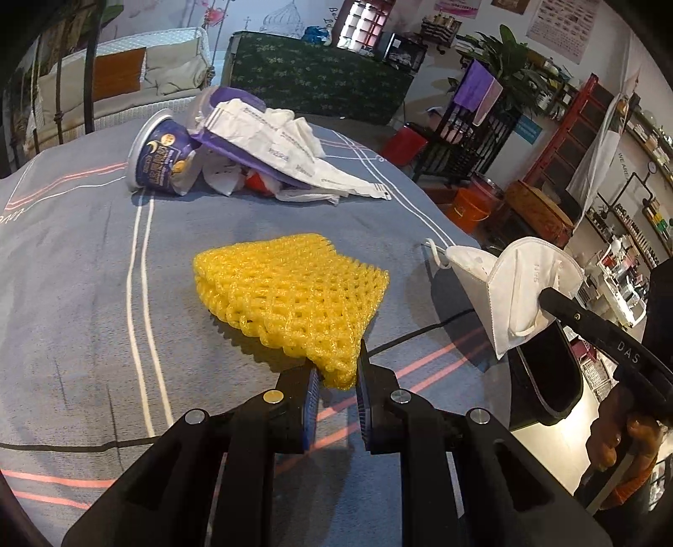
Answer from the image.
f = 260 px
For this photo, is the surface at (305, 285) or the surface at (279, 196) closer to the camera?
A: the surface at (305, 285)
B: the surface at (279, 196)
A
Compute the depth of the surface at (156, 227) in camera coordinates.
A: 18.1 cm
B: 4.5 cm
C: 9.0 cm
A
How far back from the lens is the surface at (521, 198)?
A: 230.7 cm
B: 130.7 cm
B
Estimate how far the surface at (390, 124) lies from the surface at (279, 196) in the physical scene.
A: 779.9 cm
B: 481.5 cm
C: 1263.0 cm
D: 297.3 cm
D
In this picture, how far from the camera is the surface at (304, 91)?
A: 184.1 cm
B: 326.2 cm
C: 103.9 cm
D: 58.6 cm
A
